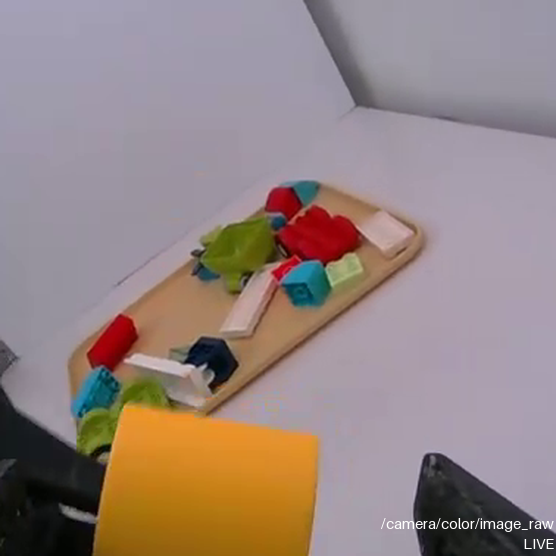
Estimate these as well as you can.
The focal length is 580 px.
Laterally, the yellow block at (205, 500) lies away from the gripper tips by 0.3 cm to the left.
